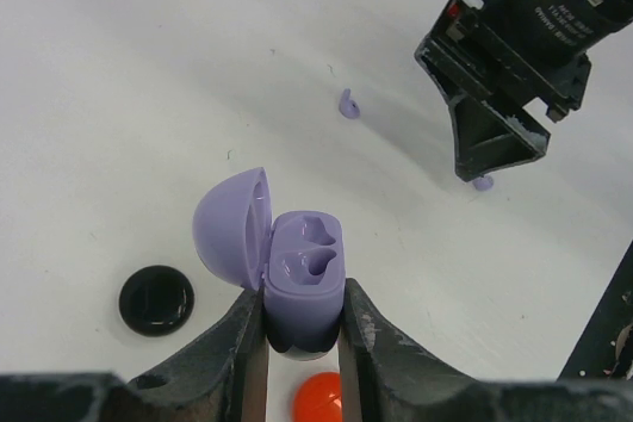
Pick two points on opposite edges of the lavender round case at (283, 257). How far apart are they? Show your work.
Real size ≈ 4.6 cm
Edge pixels: (221, 182), (337, 322)
Size in pixels = √((337 - 221)² + (322 - 182)²) = 182 px
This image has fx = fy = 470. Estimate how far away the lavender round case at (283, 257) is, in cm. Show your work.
Distance = focal length · real size / size in pixels = 470 · 4.6 / 182 = 11.9 cm
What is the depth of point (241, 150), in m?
0.388
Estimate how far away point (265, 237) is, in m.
0.127
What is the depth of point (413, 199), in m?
0.392
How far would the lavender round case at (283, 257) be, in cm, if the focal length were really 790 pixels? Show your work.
Distance = focal length · real size / size in pixels = 790 · 4.6 / 182 = 20.0 cm
